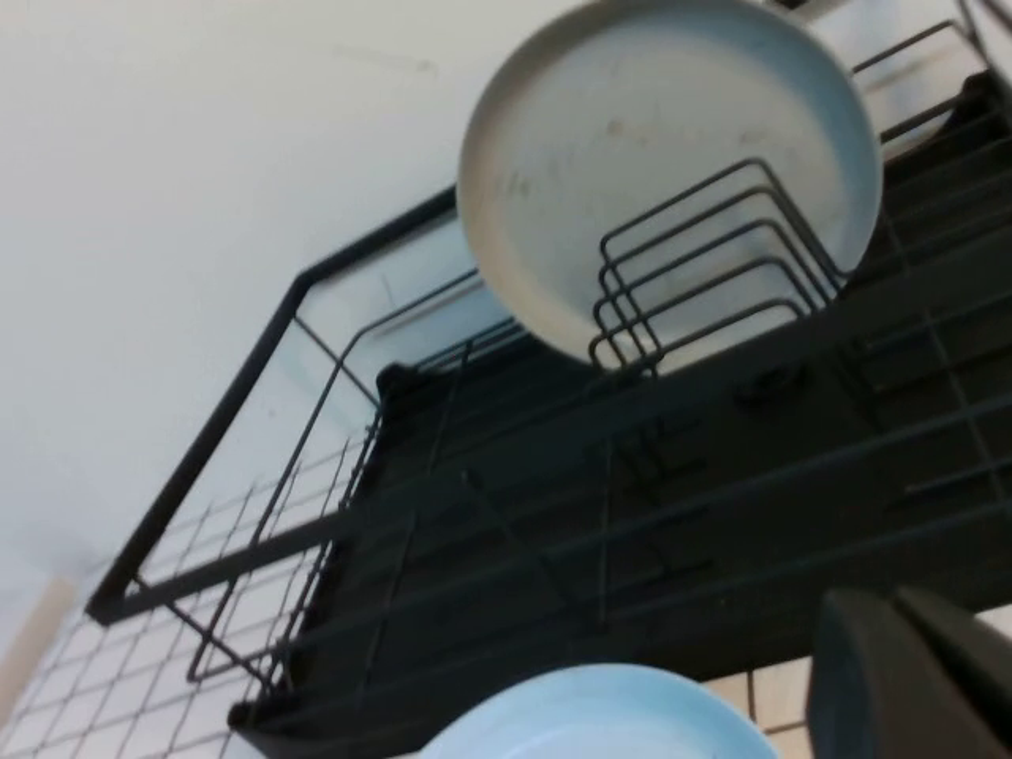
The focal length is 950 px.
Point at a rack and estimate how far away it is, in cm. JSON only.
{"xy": [585, 494], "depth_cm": 50.3}
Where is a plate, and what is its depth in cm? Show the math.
Pixel: (630, 101)
Opposite edges: (474, 251), (857, 93)
Size in pixels = sqrt((857 - 474)^2 + (251 - 93)^2) = 414 px
Actual size: about 19.5 cm
Distance from the camera = focal length * actual size / size in pixels = 950 * 19.5 / 414 = 44.7 cm
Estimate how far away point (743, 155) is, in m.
0.467
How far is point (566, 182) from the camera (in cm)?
48.9
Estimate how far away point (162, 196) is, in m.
0.650
